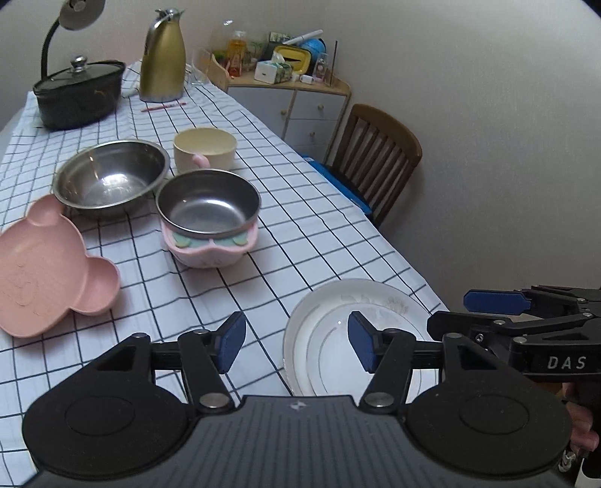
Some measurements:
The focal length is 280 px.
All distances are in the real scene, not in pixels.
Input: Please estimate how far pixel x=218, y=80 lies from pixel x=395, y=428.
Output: 103.9 cm
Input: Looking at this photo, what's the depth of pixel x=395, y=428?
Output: 4.9 cm
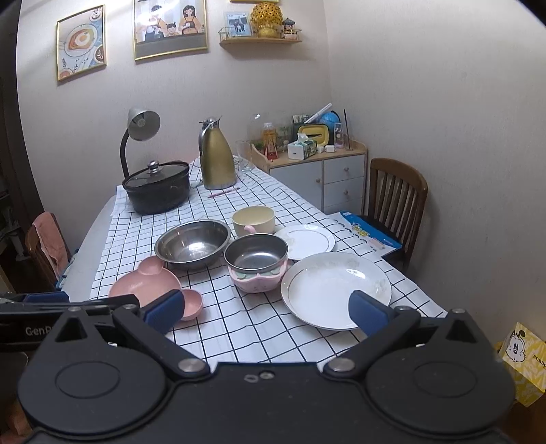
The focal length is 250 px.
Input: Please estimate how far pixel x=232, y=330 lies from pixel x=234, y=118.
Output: 117.1 cm
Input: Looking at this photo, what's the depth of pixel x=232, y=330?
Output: 40.4 cm
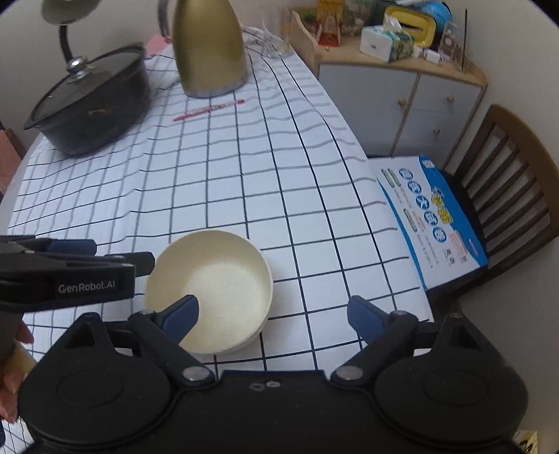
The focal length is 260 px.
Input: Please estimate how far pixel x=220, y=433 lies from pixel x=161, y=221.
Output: 30.1 cm
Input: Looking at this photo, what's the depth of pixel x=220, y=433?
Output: 3.9 cm
